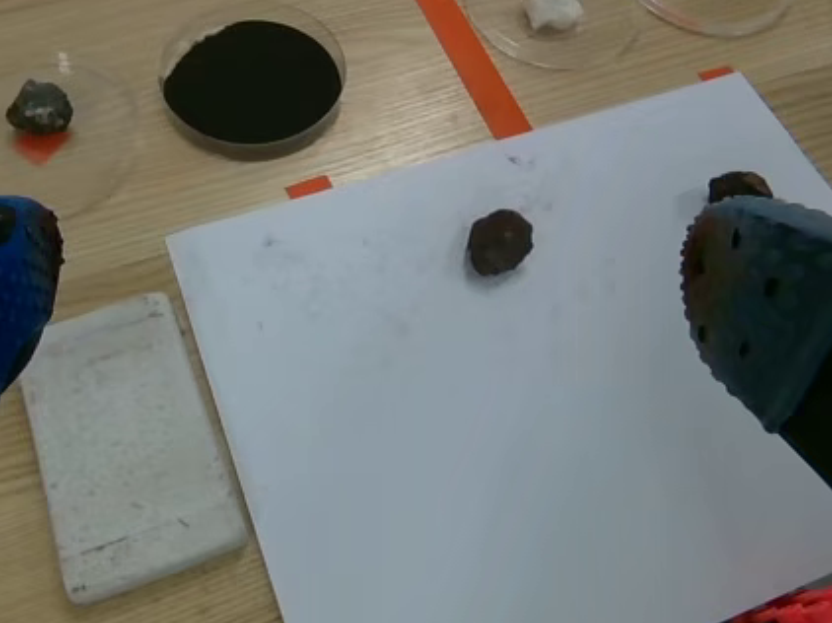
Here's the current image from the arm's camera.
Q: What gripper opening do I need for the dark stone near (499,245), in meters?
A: 0.026 m
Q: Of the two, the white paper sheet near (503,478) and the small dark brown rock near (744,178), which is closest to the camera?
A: the white paper sheet
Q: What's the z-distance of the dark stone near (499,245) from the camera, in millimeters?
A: 318 mm
